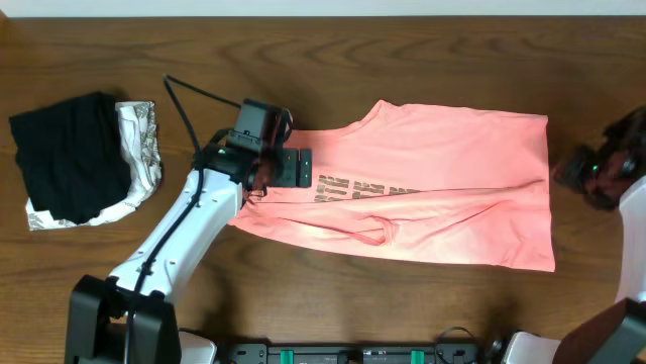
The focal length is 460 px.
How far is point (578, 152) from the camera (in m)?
0.711
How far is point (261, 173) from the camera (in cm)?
61.0
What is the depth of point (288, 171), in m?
0.744
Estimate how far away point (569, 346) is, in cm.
47.6
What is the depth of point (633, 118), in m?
0.630
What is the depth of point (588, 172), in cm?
68.4
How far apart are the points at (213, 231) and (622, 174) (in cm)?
49.3
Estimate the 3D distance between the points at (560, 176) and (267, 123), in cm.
45.7
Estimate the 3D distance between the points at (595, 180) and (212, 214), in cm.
53.8
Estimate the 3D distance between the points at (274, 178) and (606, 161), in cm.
49.0
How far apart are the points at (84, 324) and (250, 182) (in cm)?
24.2
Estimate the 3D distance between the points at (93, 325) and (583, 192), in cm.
68.9
